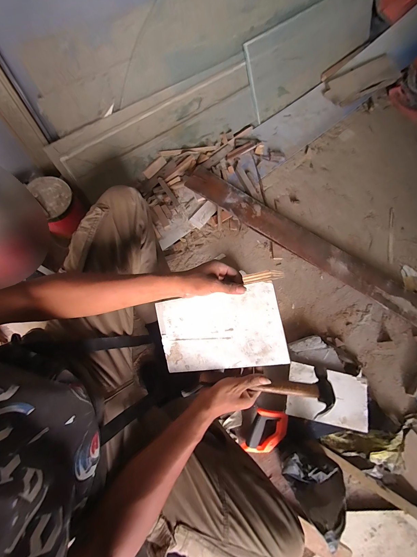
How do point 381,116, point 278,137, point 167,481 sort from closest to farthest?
point 167,481, point 278,137, point 381,116

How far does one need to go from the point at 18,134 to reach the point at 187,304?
0.73 metres

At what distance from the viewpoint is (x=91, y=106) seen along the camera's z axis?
2.400 ft

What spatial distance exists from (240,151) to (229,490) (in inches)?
44.41

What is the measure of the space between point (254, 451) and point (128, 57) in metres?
1.25

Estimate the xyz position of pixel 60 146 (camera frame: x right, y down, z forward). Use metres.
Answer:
(-0.461, -0.411, 0.718)

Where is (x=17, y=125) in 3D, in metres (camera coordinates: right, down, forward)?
(-0.543, -0.433, 0.654)

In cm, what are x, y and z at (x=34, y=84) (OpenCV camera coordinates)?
(-47.6, -53.1, 63.2)

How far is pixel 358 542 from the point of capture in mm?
650

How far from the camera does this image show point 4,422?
0.23 meters

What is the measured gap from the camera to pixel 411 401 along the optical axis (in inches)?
31.20

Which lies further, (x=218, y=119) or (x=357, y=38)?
(x=357, y=38)

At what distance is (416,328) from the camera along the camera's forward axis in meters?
0.86

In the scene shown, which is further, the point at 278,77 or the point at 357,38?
the point at 357,38

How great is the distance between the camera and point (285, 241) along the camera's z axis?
2.959ft

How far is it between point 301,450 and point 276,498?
225 mm

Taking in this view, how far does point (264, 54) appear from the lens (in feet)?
3.29

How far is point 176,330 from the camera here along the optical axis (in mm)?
479

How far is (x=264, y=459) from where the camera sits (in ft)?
2.23

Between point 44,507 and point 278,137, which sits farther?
point 278,137

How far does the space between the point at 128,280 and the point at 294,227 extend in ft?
2.44

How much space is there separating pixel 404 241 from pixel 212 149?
0.92 m

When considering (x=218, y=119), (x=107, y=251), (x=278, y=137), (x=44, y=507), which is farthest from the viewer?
(x=278, y=137)
